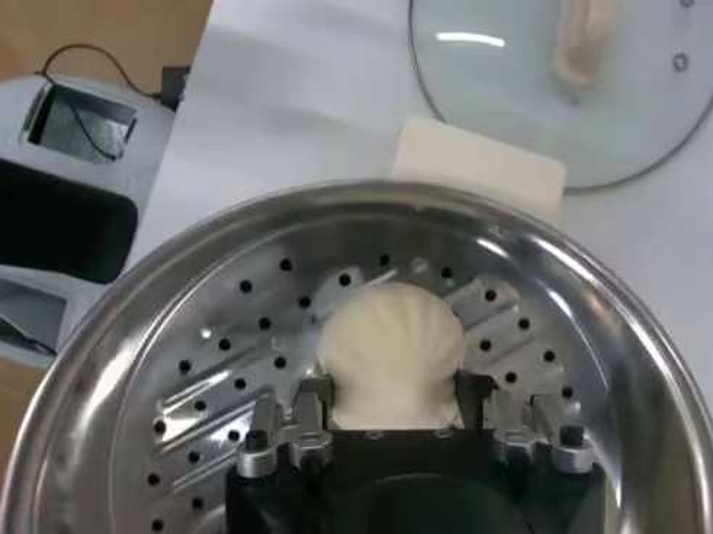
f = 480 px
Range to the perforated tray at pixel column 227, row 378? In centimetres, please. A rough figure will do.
26 centimetres

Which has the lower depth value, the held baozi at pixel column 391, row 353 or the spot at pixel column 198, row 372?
the held baozi at pixel column 391, row 353

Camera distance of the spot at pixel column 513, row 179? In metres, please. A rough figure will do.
0.22 metres

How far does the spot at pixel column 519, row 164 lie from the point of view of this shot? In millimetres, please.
217 millimetres

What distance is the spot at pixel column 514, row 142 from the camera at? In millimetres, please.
406 millimetres

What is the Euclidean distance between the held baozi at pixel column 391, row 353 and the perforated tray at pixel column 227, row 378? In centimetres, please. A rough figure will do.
10 centimetres

